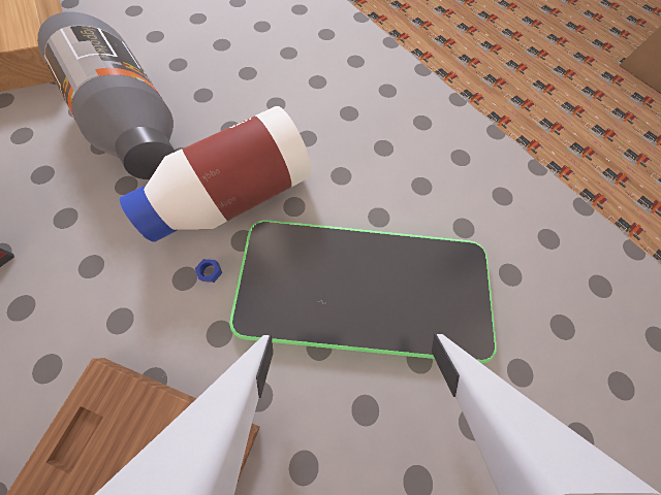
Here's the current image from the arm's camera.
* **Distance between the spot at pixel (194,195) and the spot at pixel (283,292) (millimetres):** 72
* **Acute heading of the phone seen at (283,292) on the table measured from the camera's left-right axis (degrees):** 5
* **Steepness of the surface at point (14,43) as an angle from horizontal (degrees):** 12
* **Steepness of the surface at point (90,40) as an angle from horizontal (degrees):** 20
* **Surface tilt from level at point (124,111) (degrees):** 33
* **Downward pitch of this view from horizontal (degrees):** 70
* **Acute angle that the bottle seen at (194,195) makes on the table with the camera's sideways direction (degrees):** 33
